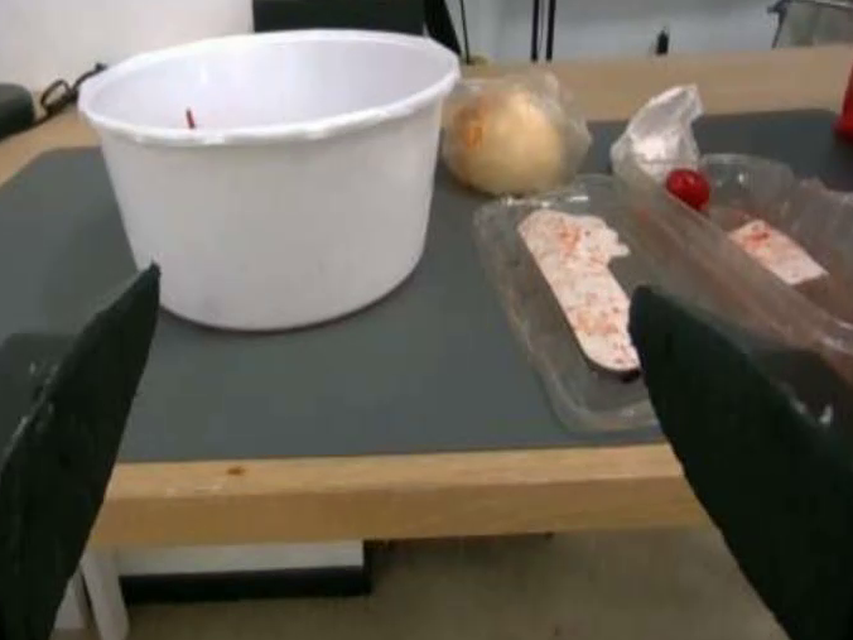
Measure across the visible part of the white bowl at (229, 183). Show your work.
True size ≈ 18.3 cm
Opposite edges: (115, 194), (434, 166)
Size in pixels = sqrt((434 - 115)^2 + (194 - 166)^2) = 320 px
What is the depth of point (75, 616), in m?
1.174
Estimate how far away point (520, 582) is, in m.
1.183
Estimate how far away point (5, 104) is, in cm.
70.0
